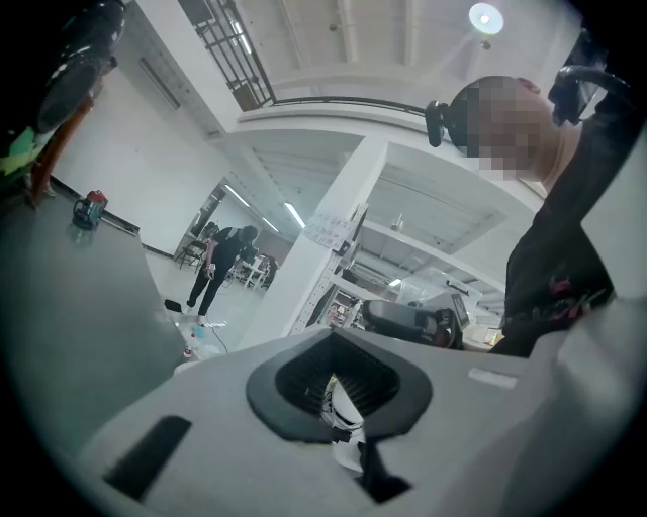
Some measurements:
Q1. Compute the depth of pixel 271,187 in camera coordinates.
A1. around 3.386 metres

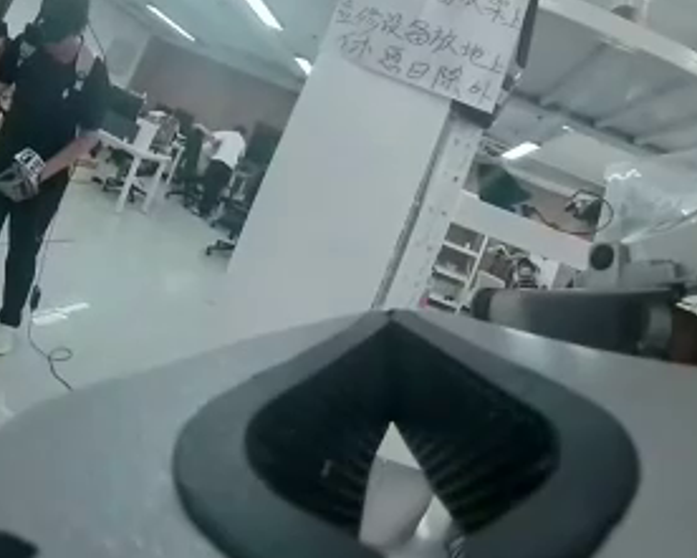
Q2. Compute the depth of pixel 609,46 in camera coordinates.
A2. around 0.538 metres

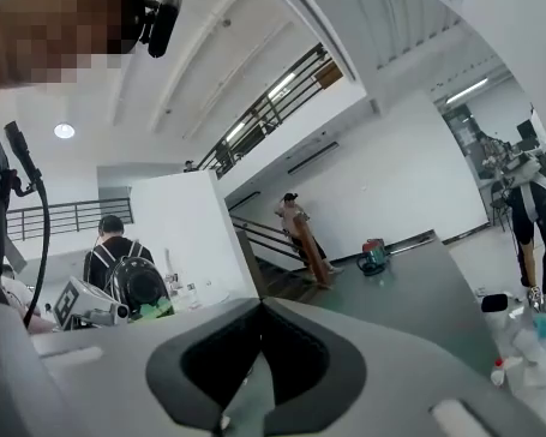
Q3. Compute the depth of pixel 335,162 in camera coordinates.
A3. around 3.733 metres

